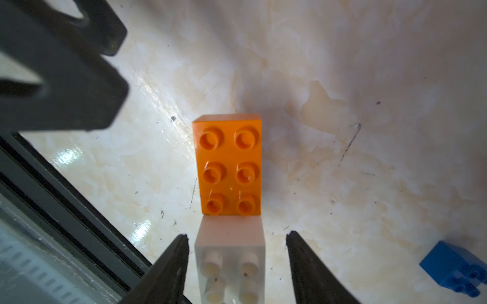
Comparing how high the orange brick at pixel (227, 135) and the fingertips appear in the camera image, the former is higher.
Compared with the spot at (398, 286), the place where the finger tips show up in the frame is higher.
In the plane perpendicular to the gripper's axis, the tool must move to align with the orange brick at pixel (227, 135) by 0 in left and 2 in up.
